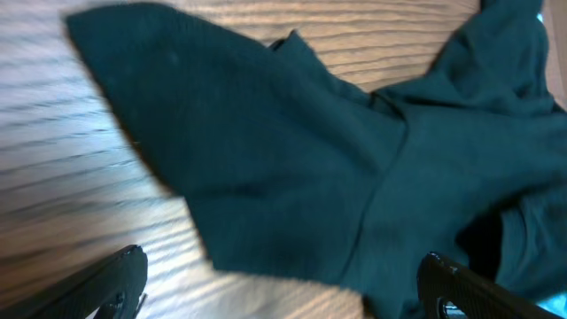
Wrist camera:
Ignoring sideways offset, the dark fabric at x=335, y=178 is ahead of the fingertips along the tool axis by 7.9 cm.
In the left-right direction, the dark fabric at x=335, y=178 is displaced from the claw by 3.1 cm right.
